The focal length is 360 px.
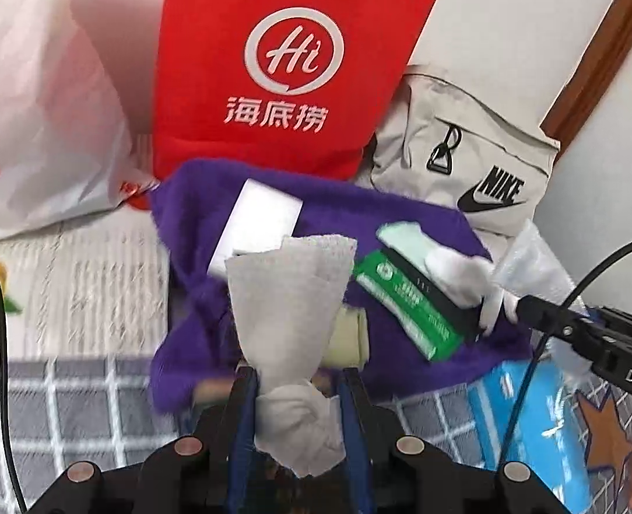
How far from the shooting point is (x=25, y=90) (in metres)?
0.143

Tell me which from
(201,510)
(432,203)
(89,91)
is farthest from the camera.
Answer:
(432,203)

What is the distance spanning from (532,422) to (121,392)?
30.8 centimetres

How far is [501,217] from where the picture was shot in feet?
1.561

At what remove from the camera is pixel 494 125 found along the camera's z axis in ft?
1.334

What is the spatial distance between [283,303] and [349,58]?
26.1 cm

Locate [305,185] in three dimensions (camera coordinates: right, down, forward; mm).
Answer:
(-11, -72, 360)

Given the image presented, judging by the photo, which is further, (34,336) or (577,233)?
(577,233)

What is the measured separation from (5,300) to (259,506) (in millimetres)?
244

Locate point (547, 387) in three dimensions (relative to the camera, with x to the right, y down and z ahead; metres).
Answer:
(0.209, 0.110, 0.256)

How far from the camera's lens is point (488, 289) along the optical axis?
0.342 meters

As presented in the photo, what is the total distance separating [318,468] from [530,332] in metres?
0.313

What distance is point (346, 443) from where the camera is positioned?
97mm

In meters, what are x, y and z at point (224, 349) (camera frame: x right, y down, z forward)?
(-0.063, 0.062, 0.233)

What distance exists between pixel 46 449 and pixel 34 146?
0.198 m

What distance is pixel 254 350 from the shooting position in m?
0.116

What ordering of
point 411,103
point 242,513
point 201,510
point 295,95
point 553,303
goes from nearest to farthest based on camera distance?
point 201,510, point 242,513, point 553,303, point 295,95, point 411,103

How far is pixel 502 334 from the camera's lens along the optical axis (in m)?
0.335

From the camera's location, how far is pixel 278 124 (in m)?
0.329

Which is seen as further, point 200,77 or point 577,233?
point 577,233

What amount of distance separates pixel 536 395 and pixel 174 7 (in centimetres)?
42.9

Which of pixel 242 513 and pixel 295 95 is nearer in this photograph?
pixel 242 513

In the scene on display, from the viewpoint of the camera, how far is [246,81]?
11.17 inches
